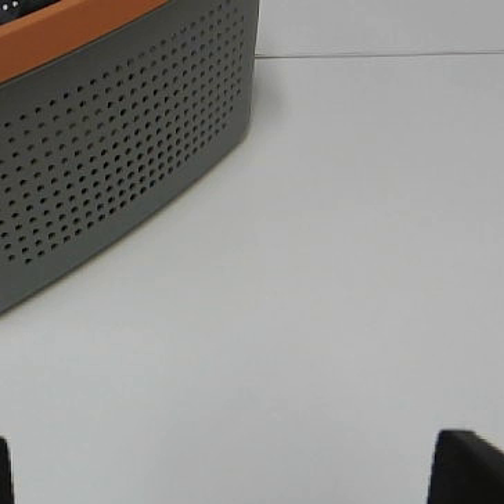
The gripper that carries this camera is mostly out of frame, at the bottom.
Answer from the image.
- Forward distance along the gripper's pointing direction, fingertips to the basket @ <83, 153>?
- That'd be 343mm.
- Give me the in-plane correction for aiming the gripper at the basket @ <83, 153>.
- Jog 82mm left and 6mm up.
